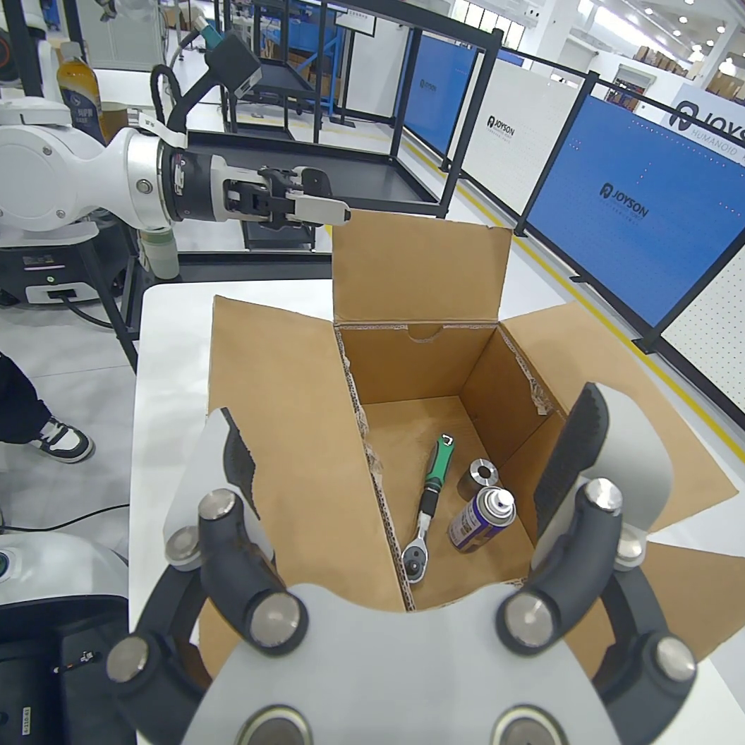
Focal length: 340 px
Query: How much distance lies between the spray can seen at [489, 511] and the green-handled ratchet seen at [415, 557], point to point? Roughly is fine.
Result: 10 cm
Query: Please tell me the depth of the spray can seen at [489, 511] as seen from the camera. Roughly is fine.
Result: 34 cm
Query: How wide is the spray can seen at [489, 511], for grasping purposes? Roughly is fine.
Result: 4 cm
Query: Need the closer of the box seen at [339, 410] and the green-handled ratchet to the camera.
Result: the box
